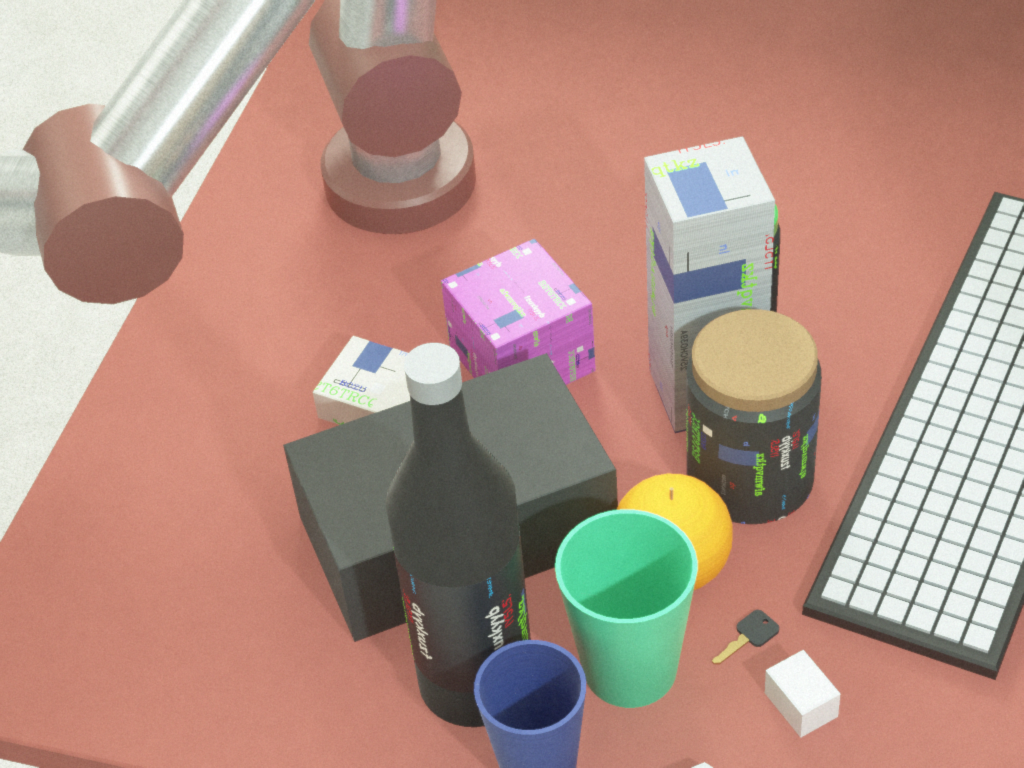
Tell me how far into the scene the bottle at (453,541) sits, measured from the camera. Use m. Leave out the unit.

1.11

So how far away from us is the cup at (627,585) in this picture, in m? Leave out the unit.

1.25

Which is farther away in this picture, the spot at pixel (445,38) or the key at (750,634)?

spot at pixel (445,38)

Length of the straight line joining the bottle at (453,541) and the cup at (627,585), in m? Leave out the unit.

0.19

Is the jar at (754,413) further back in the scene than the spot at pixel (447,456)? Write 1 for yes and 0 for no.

1

